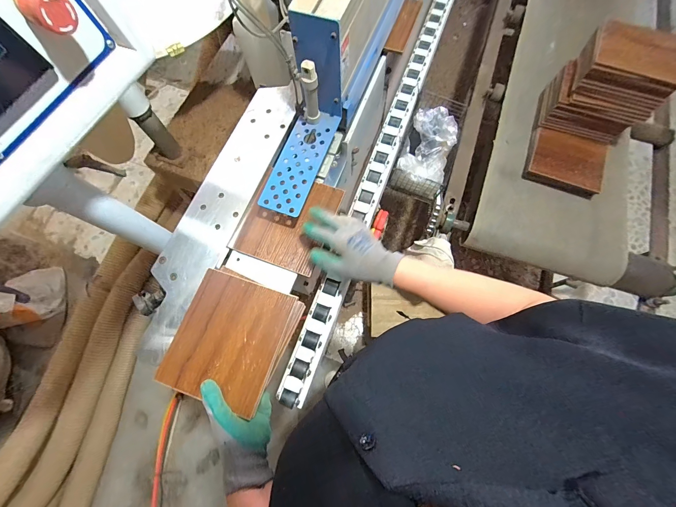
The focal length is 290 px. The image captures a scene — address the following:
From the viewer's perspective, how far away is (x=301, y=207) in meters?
0.507

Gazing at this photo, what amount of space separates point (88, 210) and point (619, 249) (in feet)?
3.851

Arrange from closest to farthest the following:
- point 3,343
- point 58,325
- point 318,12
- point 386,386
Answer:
point 386,386 → point 318,12 → point 3,343 → point 58,325

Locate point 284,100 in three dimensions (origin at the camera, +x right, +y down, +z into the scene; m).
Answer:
(-0.118, -0.336, 0.631)

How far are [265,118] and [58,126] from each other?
34.7cm

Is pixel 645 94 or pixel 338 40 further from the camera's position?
pixel 645 94

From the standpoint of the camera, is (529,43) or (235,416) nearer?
(235,416)

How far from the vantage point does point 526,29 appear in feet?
2.914

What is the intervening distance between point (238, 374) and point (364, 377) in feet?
0.840

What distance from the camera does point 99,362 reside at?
131.2 centimetres

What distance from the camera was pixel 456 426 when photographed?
0.197m

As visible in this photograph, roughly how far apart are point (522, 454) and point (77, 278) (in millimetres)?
2142

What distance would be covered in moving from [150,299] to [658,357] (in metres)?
0.693

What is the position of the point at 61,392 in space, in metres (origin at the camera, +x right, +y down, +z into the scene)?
(-1.216, 0.613, 1.263)

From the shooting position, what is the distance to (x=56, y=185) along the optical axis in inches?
15.89

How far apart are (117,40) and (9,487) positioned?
1.652m

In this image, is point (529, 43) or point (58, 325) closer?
point (529, 43)

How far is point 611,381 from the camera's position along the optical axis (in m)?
0.177

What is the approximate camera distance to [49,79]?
31.0cm

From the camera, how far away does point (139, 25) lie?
700mm

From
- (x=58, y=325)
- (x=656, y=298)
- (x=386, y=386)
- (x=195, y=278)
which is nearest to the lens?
(x=386, y=386)

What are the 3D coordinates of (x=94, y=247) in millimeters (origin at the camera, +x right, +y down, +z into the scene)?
(-1356, -33, 1603)

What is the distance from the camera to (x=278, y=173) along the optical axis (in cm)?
52.4
